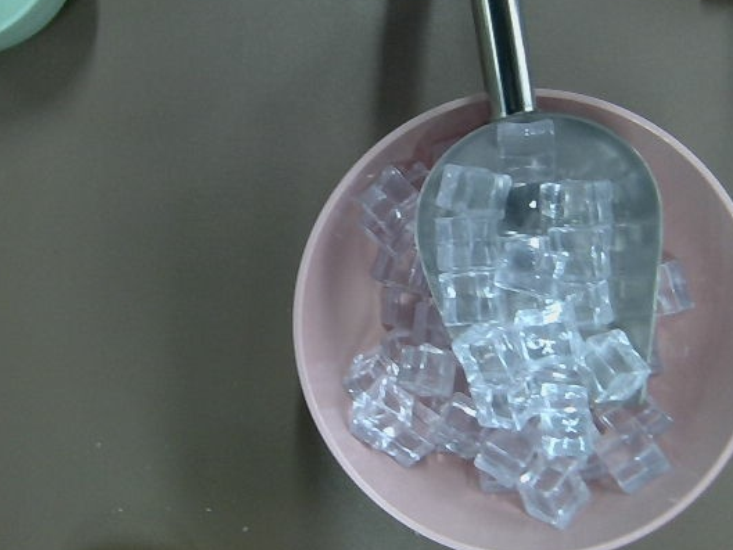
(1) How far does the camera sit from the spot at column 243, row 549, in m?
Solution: It's roughly 0.37 m from the lens.
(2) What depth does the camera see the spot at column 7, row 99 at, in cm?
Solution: I'd say 36 cm.
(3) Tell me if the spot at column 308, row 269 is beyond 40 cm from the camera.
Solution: No
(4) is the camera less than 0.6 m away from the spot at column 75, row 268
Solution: Yes
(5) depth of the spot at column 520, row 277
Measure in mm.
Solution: I'd estimate 284 mm.
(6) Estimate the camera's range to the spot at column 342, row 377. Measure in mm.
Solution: Depth: 318 mm.
